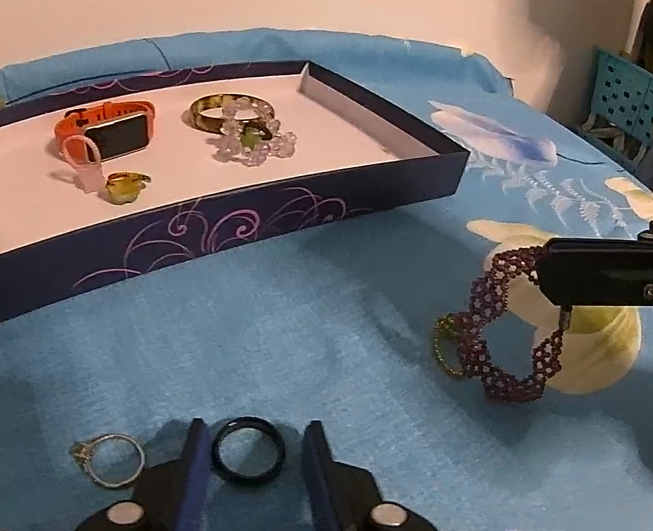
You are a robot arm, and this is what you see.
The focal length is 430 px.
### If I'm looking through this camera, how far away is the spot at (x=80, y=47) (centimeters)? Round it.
It's 30 cm away.

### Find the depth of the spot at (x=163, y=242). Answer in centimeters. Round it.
Roughly 16 cm.

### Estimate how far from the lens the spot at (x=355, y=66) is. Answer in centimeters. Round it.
Around 46 cm.

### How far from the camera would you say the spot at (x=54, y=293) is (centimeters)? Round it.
14 cm or so.

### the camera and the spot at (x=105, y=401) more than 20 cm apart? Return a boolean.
false

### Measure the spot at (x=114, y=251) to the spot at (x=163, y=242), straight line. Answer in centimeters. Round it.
They're about 2 cm apart.

